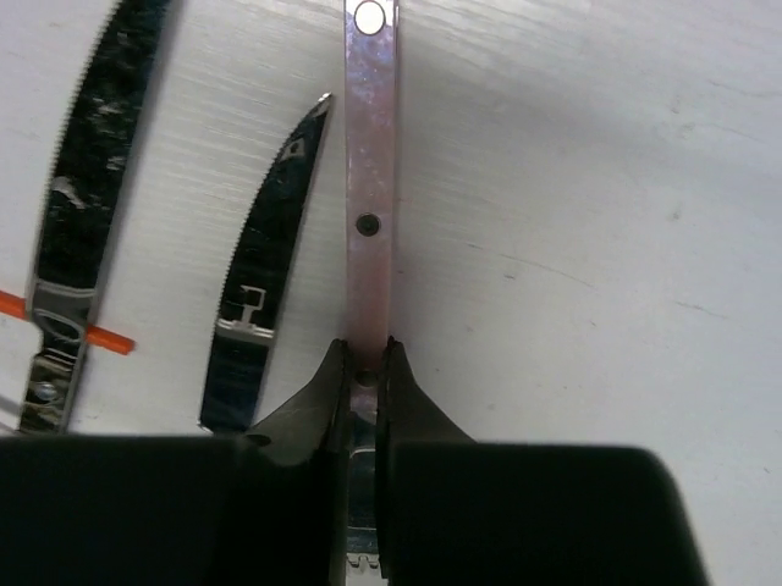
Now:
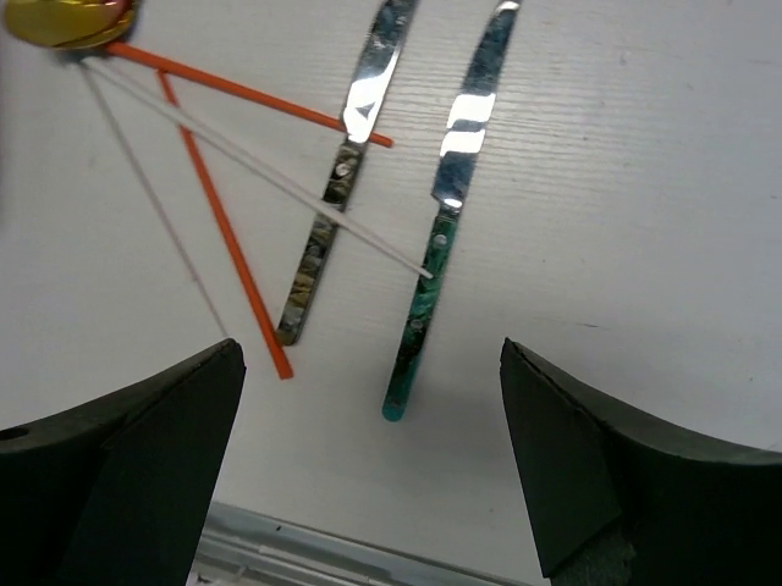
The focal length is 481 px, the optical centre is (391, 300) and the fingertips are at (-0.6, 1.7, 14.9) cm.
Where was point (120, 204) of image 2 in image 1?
out of view
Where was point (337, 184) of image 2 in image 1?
[42, 408]
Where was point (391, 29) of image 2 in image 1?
[98, 174]
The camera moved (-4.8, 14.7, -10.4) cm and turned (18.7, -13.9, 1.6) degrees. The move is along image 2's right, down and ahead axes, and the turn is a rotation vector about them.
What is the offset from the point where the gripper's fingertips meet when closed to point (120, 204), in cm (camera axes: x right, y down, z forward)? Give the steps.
Same point in image 1: out of view, so can't triangulate
Estimated depth: about 28.6 cm
Right of the camera: about -16.3 cm
Down from the camera: about -5.8 cm
From the fingertips = (right, down, depth) - fingertips = (-16.3, -5.8, 28.6) - (-0.6, 1.7, 14.9) = (-15.7, -7.5, 13.7) cm
If I closed now, would that point be between the fingertips? no
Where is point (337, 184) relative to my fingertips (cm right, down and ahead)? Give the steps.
Same point in image 1: (42, 408)
Lens distortion: small
With the camera's turn undone = (42, 408) rotated by (-18.7, 13.9, -1.6) degrees = (170, 573)
Disparity in y = 573 - 184 = 389 px
Pixels from centre = 573 - 300 = 273 px
Depth = (focal length * move down - pixels from centre * move ahead) / disparity = (481 * 14.7 - 273 * (-10.4)) / 389 = (7070.7 - (-2839.2)) / 389 = 9909.9 / 389 = 25.5 cm
Right of the camera = (x - centre x) * depth / focal length = (337 - 391) * 25.5 / 481 = -2.9 cm
Down from the camera = (y - centre y) * depth / focal length = (184 - 300) * 25.5 / 481 = -6.1 cm
From the fingertips = (right, down, depth) - fingertips = (-2.9, -6.1, 25.5) - (-0.6, 1.7, 14.9) = (-2.3, -7.8, 10.6) cm
If I closed now, would that point be between the fingertips? no
